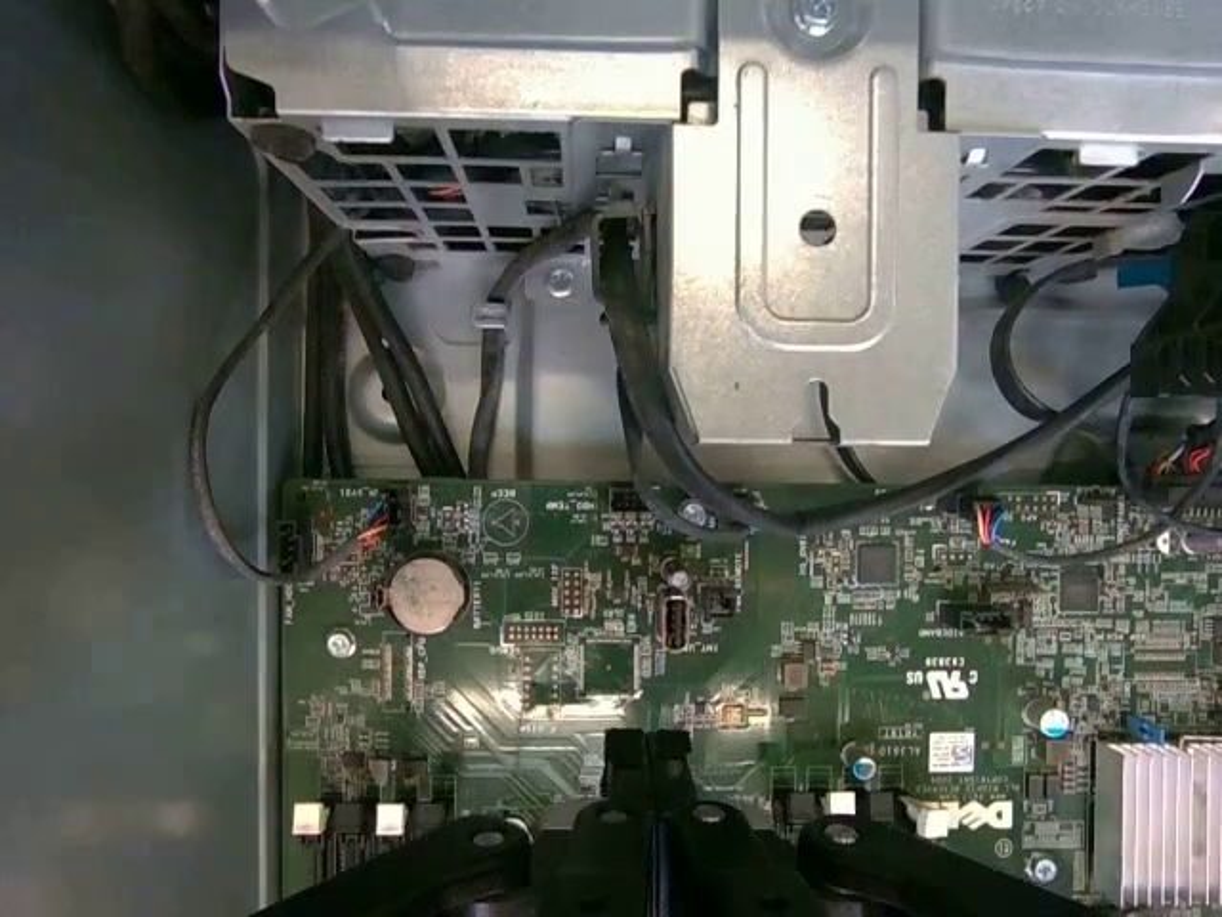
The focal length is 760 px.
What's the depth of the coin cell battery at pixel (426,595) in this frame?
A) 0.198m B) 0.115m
A) 0.198m
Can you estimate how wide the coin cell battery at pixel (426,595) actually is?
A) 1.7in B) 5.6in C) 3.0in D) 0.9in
D) 0.9in
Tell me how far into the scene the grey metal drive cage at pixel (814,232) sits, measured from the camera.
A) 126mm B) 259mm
A) 126mm
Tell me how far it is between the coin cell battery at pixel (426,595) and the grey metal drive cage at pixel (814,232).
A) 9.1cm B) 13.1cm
B) 13.1cm
